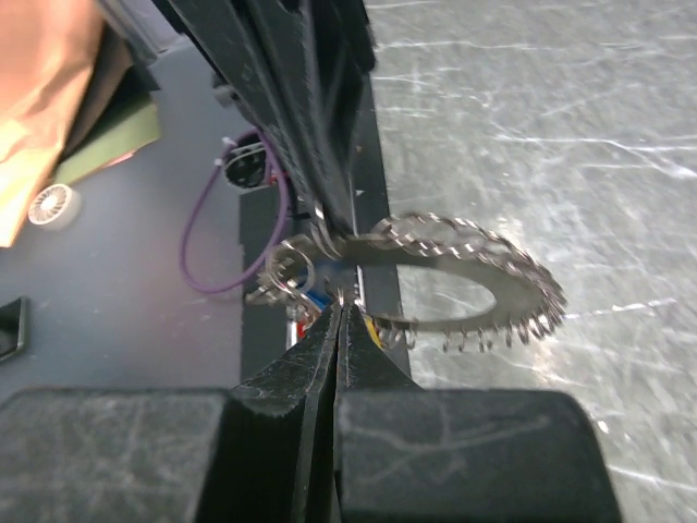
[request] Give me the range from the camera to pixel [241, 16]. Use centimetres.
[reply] 13.9 cm
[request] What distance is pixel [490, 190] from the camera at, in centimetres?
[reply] 41.6 cm
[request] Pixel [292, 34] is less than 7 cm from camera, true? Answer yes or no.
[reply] no
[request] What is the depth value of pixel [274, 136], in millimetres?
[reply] 152 mm
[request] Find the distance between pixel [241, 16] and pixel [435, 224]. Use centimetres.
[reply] 9.8 cm
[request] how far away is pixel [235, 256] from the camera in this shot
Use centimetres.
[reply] 45.6 cm
